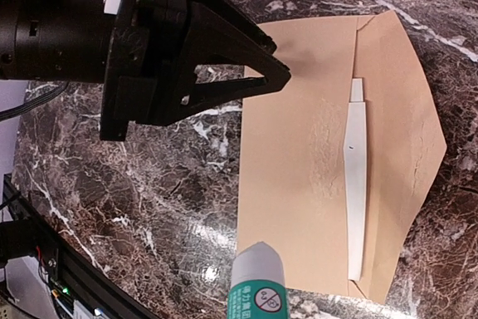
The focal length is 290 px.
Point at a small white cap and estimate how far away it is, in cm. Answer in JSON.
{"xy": [259, 262], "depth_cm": 10.1}
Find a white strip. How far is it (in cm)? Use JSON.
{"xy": [354, 146], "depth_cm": 19.1}
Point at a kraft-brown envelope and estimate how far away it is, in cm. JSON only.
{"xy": [292, 203], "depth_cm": 21.3}
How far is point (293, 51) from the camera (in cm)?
20.7
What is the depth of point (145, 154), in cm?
27.1
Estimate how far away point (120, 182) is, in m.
0.288
